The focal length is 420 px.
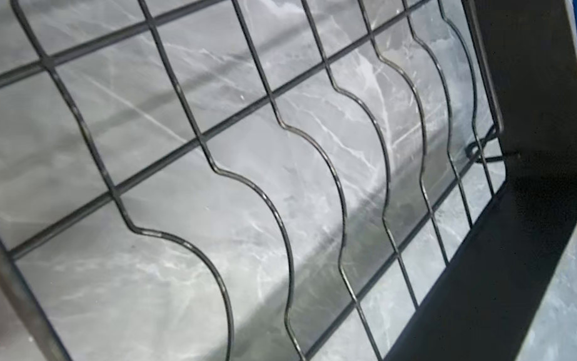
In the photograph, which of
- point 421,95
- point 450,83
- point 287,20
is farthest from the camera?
point 450,83

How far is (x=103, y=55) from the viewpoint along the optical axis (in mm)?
138

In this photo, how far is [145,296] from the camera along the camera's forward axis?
145mm

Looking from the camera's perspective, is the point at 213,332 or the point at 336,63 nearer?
the point at 213,332

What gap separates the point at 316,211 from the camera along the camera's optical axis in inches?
7.81

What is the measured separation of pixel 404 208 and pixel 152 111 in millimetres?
154

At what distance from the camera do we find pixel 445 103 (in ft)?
0.917

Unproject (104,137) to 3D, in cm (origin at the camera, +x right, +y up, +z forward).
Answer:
(-6.2, 1.3, 13.7)

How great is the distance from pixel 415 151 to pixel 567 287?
0.286 meters

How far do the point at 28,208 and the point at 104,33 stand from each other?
0.194 ft

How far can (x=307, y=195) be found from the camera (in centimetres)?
19.5

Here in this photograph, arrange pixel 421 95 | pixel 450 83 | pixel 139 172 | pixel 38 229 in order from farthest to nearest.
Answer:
1. pixel 450 83
2. pixel 421 95
3. pixel 139 172
4. pixel 38 229

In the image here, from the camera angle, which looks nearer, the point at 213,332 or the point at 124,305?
the point at 124,305

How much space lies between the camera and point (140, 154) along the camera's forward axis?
0.145 m

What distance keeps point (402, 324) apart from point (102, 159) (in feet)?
0.602

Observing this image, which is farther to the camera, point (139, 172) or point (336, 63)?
point (336, 63)

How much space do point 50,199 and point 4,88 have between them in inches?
1.31

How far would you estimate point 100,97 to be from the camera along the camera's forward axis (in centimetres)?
13.7

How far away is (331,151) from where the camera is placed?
0.678 ft

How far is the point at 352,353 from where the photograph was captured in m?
0.213

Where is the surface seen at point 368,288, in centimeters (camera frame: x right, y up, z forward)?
(4.1, -5.4, 22.2)

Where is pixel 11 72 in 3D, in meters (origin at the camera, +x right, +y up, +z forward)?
(-0.083, 0.030, 0.121)

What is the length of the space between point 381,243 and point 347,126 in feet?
0.205
